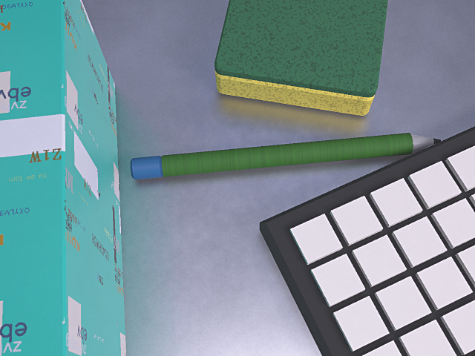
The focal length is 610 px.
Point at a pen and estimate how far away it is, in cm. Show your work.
Location: (277, 155)
Endpoints: (131, 169), (440, 140)
Span in the image = √((440 − 131)² + (169 − 140)²) = 310 px
Actual span ≈ 14.1 cm
Distance from the camera = focal length × actual span ÷ span in the image = 610 × 14.1 ÷ 310 = 27.7 cm
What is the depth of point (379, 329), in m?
0.236
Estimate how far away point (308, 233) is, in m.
0.251
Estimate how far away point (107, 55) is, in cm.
30.5
